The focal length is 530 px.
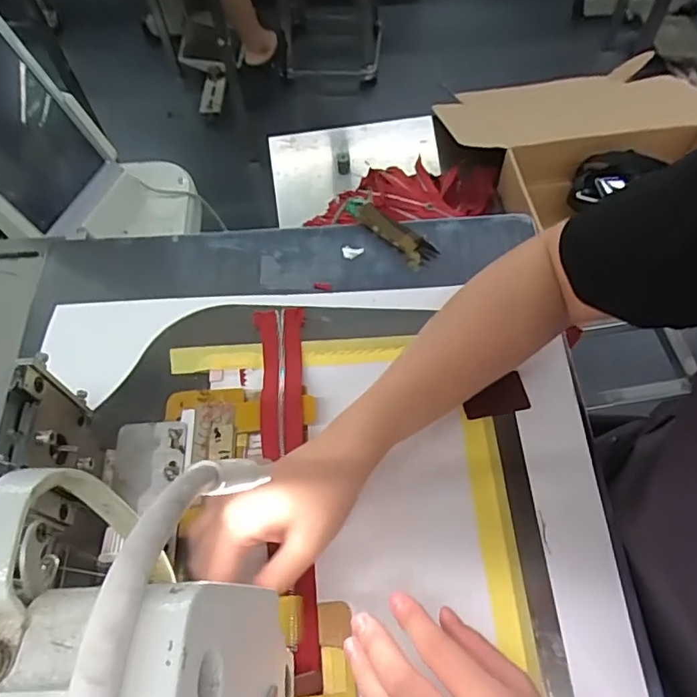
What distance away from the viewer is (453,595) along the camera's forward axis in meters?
0.336

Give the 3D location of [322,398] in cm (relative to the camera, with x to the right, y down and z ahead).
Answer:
(-2.0, 4.1, 41.7)

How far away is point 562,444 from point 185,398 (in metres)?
0.295

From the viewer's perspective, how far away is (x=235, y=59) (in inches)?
72.07

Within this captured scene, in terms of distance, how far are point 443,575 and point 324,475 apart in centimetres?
12.0

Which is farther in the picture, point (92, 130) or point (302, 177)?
point (302, 177)

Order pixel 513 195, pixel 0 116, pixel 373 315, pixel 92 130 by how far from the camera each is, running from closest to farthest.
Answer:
pixel 373 315, pixel 0 116, pixel 92 130, pixel 513 195

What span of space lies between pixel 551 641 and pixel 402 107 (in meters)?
2.468

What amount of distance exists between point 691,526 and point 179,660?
28.7cm

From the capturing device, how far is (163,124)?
1.713 meters

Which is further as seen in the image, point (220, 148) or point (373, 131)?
point (220, 148)

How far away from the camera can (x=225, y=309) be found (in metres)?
0.469

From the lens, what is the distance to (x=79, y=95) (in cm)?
156.4

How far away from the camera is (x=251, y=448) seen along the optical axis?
0.398 meters

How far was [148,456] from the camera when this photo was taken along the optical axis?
39.1 cm

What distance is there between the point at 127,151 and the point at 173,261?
4.361ft

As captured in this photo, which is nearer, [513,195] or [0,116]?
[0,116]

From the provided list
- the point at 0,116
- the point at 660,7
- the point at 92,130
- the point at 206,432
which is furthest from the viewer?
the point at 660,7

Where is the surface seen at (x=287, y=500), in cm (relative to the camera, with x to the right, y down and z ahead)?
(-3.4, 8.7, 29.3)

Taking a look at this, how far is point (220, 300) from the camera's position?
1.564ft

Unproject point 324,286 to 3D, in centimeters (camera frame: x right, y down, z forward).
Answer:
(-2.1, -5.3, 48.0)

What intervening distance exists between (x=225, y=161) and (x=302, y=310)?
1.480m

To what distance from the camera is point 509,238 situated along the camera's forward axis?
0.500 meters
